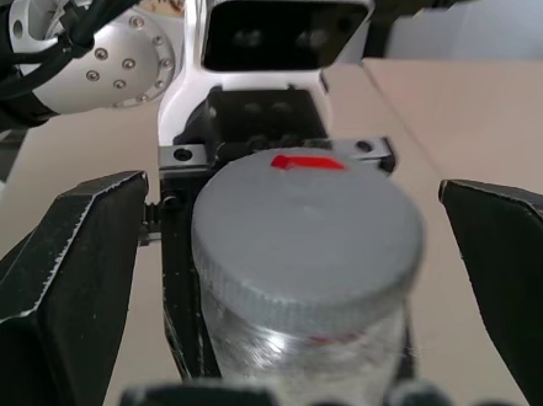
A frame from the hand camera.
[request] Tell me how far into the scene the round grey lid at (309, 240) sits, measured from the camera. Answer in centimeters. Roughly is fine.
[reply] 10
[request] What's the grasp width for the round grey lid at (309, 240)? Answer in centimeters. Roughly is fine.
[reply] 5
